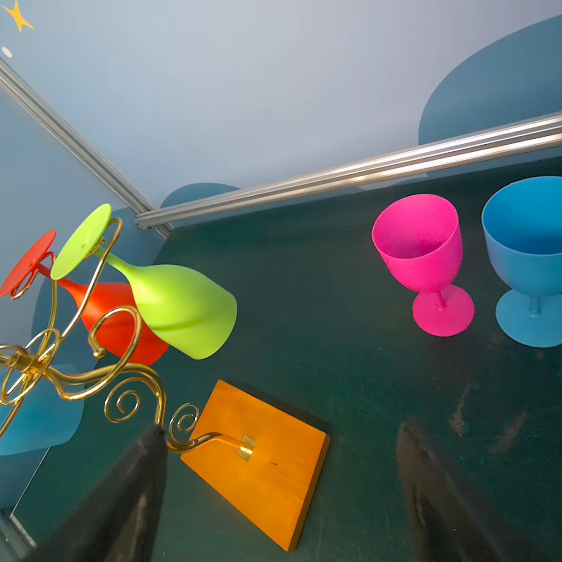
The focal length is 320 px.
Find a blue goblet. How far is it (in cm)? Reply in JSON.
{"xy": [545, 217], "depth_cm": 30.2}
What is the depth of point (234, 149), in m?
0.68
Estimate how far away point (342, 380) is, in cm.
44.3
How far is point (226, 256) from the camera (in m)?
0.76
